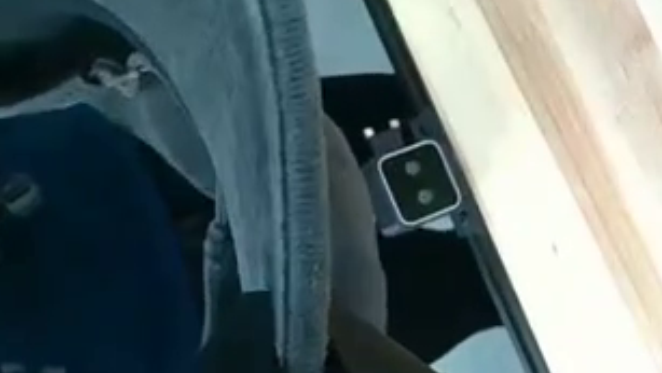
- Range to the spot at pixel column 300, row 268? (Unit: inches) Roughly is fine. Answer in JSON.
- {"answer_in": 3}
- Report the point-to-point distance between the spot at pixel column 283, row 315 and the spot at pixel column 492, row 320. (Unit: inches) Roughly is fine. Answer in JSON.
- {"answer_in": 15}
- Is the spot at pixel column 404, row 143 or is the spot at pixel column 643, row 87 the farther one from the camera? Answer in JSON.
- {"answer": "spot at pixel column 404, row 143"}
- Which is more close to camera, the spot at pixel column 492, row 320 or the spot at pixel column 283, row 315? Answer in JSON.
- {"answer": "spot at pixel column 283, row 315"}
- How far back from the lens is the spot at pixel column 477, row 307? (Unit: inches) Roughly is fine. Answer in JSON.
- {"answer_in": 18}
